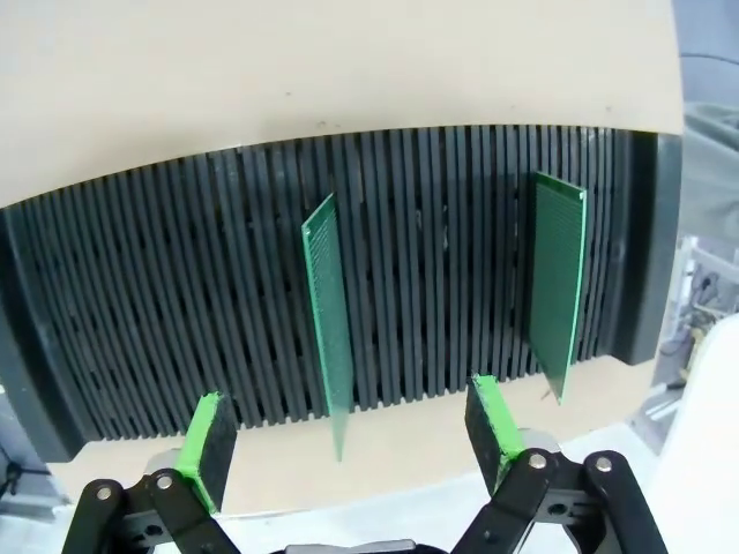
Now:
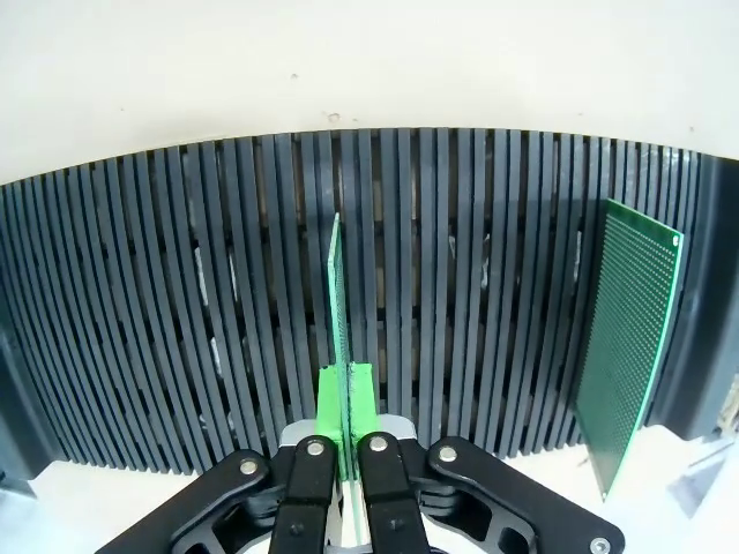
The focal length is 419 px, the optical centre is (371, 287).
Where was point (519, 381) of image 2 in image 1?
[479, 320]
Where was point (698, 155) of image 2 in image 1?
[611, 130]
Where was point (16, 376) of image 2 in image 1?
[54, 365]
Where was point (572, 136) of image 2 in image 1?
[504, 126]
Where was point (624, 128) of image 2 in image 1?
[547, 116]
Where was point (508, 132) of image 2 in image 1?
[455, 127]
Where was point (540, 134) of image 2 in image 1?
[480, 127]
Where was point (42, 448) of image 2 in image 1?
[77, 430]
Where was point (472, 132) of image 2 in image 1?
[428, 129]
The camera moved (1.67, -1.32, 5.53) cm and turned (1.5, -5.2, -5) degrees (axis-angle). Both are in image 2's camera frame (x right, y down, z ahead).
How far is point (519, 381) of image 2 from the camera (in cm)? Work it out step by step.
Same point in image 1: (479, 320)
Lens distortion: too large to triangulate
Depth ≈ 20.1 cm
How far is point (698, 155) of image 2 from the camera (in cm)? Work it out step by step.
Same point in image 1: (611, 130)
Lens distortion: too large to triangulate
Depth ≈ 16.7 cm
